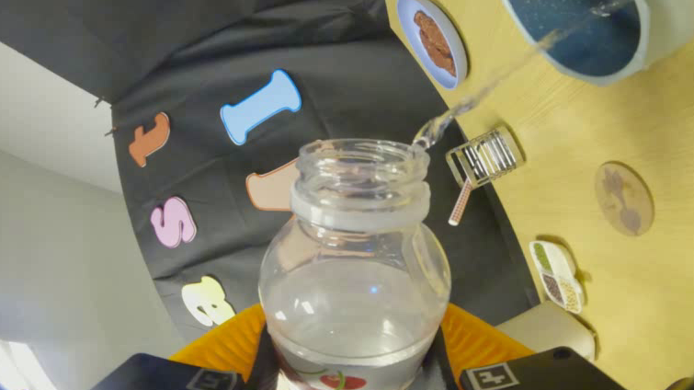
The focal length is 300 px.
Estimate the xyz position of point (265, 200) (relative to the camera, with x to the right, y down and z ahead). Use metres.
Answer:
(-0.237, 0.021, 0.850)

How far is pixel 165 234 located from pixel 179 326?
47.3 cm

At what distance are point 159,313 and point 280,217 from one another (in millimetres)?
2063

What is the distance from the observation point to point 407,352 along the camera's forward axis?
84mm

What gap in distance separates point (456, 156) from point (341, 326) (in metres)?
0.440

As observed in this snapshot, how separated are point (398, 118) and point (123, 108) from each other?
127.5 cm

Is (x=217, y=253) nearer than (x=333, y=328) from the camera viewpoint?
No

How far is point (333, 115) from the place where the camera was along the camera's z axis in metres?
0.808

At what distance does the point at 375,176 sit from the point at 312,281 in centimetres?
4.0

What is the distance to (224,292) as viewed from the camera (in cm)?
92.2

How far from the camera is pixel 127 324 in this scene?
165.8 centimetres

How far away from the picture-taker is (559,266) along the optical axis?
1.367ft

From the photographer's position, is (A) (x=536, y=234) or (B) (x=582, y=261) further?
(A) (x=536, y=234)

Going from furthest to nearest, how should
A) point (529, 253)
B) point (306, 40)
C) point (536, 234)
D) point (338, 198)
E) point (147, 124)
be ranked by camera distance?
point (147, 124), point (306, 40), point (529, 253), point (536, 234), point (338, 198)

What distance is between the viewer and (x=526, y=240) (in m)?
0.577

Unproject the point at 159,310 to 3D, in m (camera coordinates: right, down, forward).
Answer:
(-1.552, 1.117, 1.964)

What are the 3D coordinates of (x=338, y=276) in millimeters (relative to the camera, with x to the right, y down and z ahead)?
(-2, 27, 85)

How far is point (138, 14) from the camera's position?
0.675m

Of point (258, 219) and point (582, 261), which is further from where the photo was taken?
point (258, 219)

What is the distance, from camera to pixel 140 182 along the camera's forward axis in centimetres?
104.3

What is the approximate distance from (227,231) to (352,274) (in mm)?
900

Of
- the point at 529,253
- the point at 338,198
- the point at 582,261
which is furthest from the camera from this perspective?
the point at 529,253

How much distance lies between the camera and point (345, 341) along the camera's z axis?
0.082 meters
